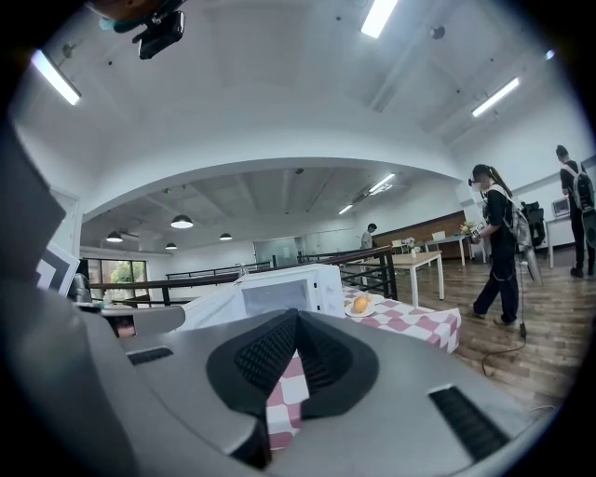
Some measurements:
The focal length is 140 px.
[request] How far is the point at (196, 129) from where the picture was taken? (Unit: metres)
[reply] Approx. 1.298 m.
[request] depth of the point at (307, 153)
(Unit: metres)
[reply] Approx. 1.485 m.
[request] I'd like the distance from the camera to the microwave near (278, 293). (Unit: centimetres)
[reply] Approx. 74.8 cm.
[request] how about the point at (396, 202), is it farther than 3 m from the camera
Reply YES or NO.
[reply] YES.
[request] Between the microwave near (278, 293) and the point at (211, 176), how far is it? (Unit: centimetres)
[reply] Approx. 153.6 cm.
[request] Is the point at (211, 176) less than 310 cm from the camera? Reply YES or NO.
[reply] YES.
